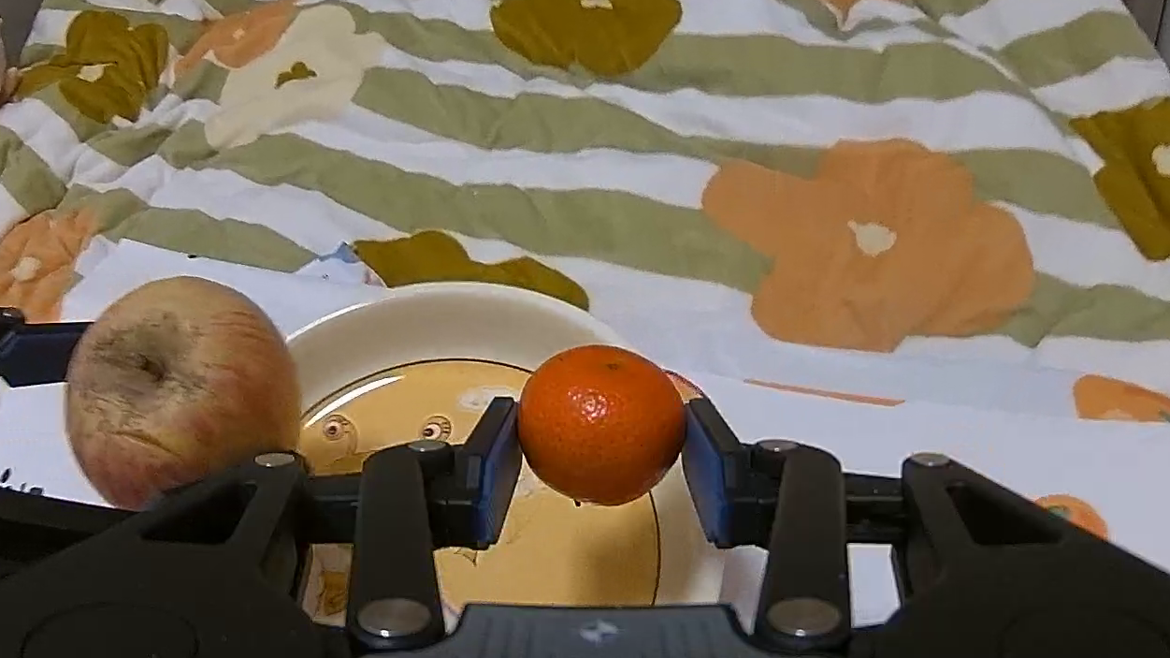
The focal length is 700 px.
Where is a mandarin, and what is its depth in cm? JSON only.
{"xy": [600, 424], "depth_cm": 12.7}
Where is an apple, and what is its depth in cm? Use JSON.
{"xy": [183, 388], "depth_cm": 14.5}
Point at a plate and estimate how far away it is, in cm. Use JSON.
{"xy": [434, 329], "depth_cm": 27.0}
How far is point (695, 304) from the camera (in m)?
0.51
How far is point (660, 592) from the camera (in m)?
0.20
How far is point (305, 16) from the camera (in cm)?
88.9
